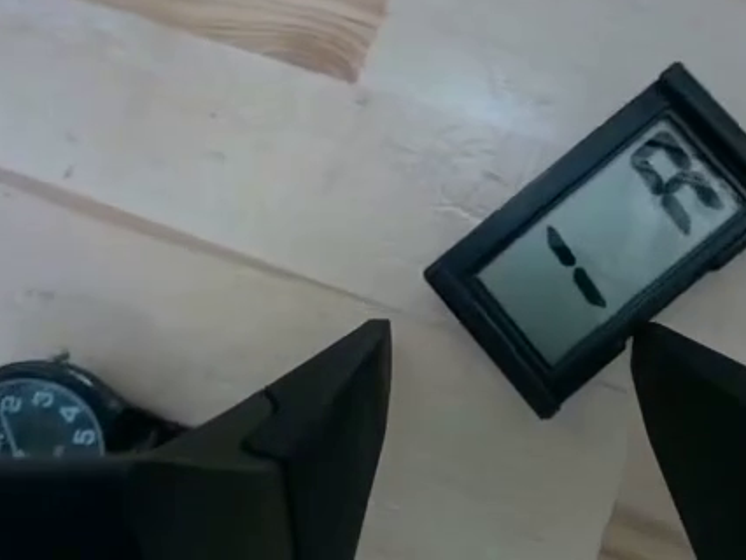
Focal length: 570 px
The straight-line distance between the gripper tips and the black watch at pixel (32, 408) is 0.095 m.
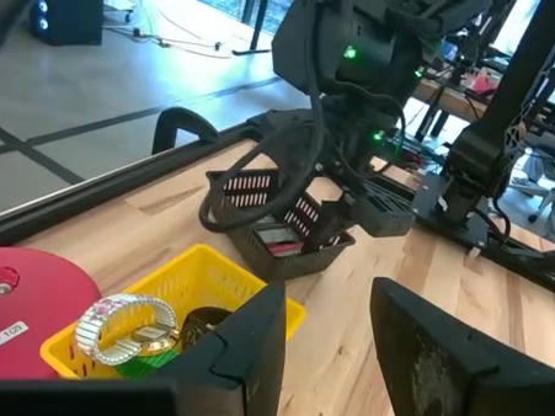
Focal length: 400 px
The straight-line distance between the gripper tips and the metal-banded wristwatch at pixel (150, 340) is 0.215 m.
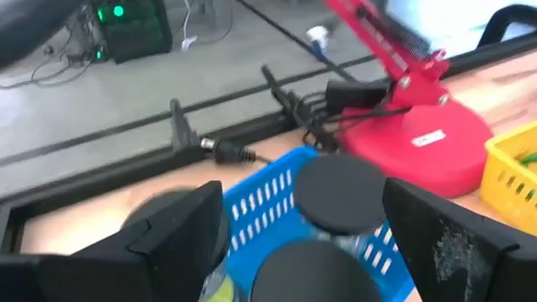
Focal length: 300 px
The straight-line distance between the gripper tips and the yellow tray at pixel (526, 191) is 0.188 m.
